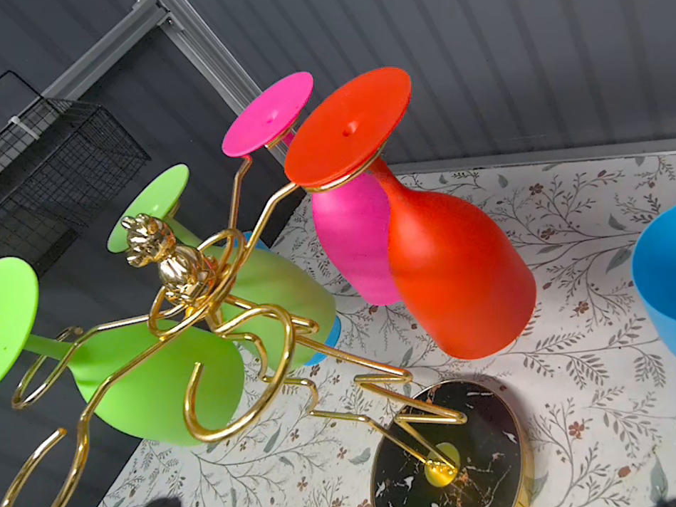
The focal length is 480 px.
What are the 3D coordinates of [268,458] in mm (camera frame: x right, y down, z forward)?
(-78, 230, 595)

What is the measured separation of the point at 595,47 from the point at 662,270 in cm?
32.1

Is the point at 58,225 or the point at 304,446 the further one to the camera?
the point at 58,225

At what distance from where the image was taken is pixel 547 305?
1.512 feet

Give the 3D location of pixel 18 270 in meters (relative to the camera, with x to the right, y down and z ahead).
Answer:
(-0.168, 0.009, 0.292)

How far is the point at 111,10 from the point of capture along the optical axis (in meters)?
0.800

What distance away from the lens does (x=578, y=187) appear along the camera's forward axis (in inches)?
20.67

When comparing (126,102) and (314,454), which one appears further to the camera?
(126,102)

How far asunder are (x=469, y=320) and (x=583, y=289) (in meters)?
0.227

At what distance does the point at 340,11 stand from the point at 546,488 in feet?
1.915

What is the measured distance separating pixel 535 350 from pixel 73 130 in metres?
0.692

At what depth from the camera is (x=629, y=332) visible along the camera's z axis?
390mm

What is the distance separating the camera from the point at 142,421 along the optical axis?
34.4 cm

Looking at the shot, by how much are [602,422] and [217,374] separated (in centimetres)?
30.6

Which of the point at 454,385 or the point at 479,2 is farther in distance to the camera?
the point at 479,2

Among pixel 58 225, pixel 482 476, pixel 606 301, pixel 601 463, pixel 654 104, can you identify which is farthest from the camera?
pixel 58 225

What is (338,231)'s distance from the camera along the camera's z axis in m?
0.362

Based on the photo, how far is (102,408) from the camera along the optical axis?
34.0 cm

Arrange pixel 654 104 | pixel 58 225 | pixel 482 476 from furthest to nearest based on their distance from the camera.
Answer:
pixel 58 225 > pixel 654 104 > pixel 482 476

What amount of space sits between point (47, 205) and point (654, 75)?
0.794 meters

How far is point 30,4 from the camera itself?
74.1cm

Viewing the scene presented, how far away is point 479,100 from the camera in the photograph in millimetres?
633

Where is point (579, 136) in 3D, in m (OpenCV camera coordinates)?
(0.314, -0.143, 0.578)
